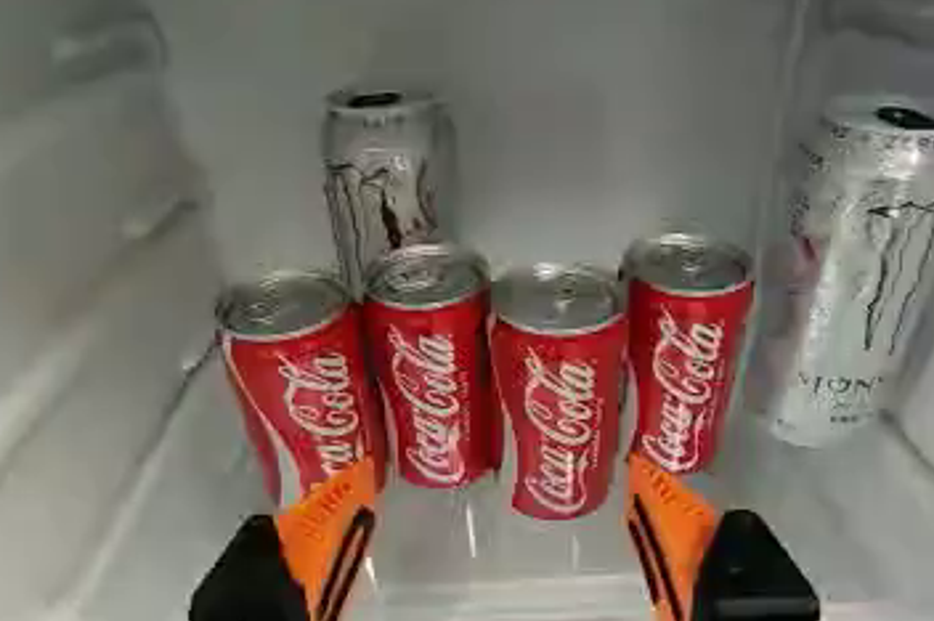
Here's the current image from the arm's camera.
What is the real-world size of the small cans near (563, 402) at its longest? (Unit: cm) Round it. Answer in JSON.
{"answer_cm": 11}
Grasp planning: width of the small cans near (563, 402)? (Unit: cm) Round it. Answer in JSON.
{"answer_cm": 5}
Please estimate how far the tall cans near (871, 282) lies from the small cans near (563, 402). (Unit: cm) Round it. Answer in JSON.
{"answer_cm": 13}
